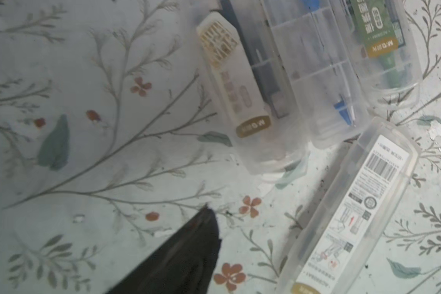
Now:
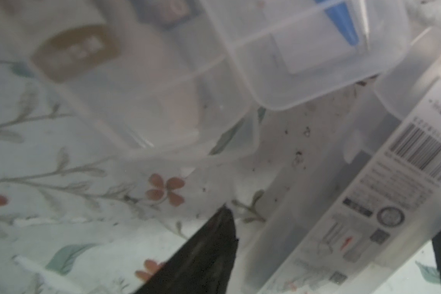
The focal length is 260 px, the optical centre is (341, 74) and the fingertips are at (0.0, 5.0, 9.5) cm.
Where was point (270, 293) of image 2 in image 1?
[313, 262]
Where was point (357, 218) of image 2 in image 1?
[355, 204]
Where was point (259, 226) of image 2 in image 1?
[297, 231]
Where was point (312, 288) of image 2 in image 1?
[335, 256]
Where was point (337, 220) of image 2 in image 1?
[346, 206]
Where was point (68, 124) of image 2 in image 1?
[212, 166]
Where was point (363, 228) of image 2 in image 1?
[358, 210]
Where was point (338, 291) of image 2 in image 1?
[349, 257]
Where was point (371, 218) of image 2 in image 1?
[361, 204]
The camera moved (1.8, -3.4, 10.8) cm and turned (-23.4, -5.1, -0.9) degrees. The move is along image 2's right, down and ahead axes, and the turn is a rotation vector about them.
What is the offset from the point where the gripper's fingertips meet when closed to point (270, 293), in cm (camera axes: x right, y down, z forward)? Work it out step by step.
In image 1: (313, 262)
Lens distortion: small
With the camera's turn undone = (313, 262) rotated by (23.4, 5.1, 0.9) degrees = (338, 131)
Disparity in y = 131 - 293 = -162 px
Pixels from centre = 131 - 74 = 57 px
Depth = (focal length * move down - pixels from centre * move ahead) / disparity = (260 * (-3.4) - 57 * 10.8) / (-162) = (-884 - 615.6) / (-162) = -1499.6 / (-162) = 9.3 cm
Right of the camera ~ -2.5 cm
Down from the camera ~ 7.3 cm
Offset = (right, down, depth) - fingertips = (-2.5, 7.3, 9.3) - (0.0, 5.0, 9.5) = (-2.5, 2.3, -0.2) cm
Between the fingers? no
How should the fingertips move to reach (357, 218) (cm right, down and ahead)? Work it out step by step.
In image 1: (355, 204)
Lens distortion: small
With the camera's turn undone = (355, 204) rotated by (23.4, 5.1, 0.9) degrees = (375, 89)
Disparity in y = 89 - 218 = -129 px
Pixels from centre = 89 - 74 = 15 px
Depth = (focal length * move down - pixels from centre * move ahead) / disparity = (260 * (-3.4) - 15 * 10.8) / (-129) = (-884 - 162) / (-129) = -1046 / (-129) = 8.1 cm
Right of the camera ~ 0.5 cm
Down from the camera ~ 4.2 cm
Offset = (right, down, depth) - fingertips = (0.5, 4.2, 8.1) - (0.0, 5.0, 9.5) = (0.5, -0.8, -1.4) cm
Between the fingers? maybe
